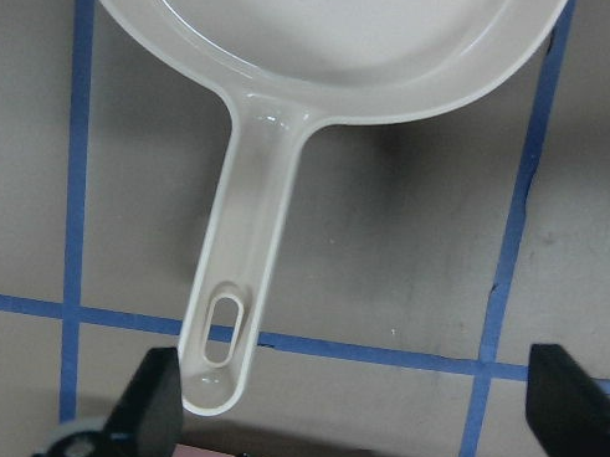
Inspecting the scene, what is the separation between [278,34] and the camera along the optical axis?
11.37 inches

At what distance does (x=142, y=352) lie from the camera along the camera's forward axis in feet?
1.106

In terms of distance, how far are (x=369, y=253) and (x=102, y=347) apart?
6.38 inches

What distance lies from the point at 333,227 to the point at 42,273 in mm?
164

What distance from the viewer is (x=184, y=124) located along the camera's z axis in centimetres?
30.4

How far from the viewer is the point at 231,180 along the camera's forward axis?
9.25 inches

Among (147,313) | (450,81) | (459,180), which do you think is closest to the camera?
(450,81)

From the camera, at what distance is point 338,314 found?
32.9 cm

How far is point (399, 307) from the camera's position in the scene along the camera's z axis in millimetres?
327

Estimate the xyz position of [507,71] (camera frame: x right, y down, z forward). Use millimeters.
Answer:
(86, -66, 242)

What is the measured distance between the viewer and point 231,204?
0.235 metres

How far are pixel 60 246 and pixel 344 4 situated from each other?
0.200 meters

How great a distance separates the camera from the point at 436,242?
1.042ft

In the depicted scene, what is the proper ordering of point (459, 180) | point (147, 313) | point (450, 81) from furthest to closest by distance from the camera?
point (147, 313), point (459, 180), point (450, 81)

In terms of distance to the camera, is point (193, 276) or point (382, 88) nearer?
point (382, 88)

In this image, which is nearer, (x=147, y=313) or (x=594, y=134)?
(x=594, y=134)

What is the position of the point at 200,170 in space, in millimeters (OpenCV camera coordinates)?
(-56, -31, 310)

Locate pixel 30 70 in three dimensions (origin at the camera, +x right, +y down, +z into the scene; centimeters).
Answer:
(-14.1, -8.2, 29.8)

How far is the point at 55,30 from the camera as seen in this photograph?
293mm

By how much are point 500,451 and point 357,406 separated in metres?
0.091

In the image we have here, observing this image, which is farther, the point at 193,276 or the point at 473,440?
the point at 473,440

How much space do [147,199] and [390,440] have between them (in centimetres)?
20.0

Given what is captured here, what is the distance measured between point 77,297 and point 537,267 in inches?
10.12
